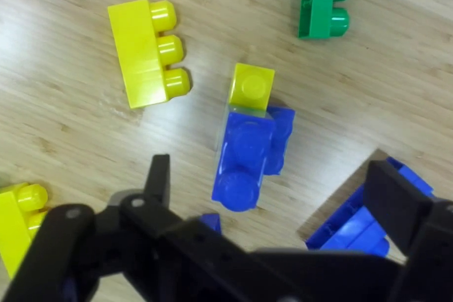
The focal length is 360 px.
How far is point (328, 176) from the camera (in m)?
0.375
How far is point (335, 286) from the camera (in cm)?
8.5
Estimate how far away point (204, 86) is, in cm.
36.3
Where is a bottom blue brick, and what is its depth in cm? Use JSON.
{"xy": [282, 138], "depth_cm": 32.5}
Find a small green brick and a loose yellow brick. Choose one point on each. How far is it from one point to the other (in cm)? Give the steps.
Small green brick: at (319, 3), depth ~ 31.4 cm
Loose yellow brick: at (137, 55), depth ~ 33.2 cm
Offset across the image ~ 16.7 cm
Depth offset = 33.2 - 31.4 = 1.8 cm
Distance = sqrt(offset across the image**2 + depth offset**2) = sqrt(16.7**2 + 1.8**2) = 16.8 cm
